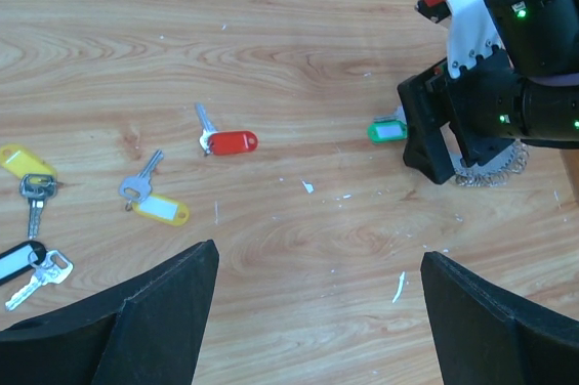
If a tool must reach the yellow-tagged key at column 159, row 207 from the side facing the yellow tag at column 15, row 158, is that right or left, from the camera's view? Left.
Hooking the yellow tag at column 15, row 158 and towing it leftward across the picture would take it which way, toward the centre or away from the centre? Away from the centre.
Scanning the photo from top to bottom, which of the green tag at column 393, row 130 or the yellow-tagged key at column 159, row 207 would you reach first? The green tag.
If the arm must approach the green tag at column 393, row 130 from the side without crossing over the yellow-tagged key at column 159, row 207 in the image, should it come from the left or right? Right.
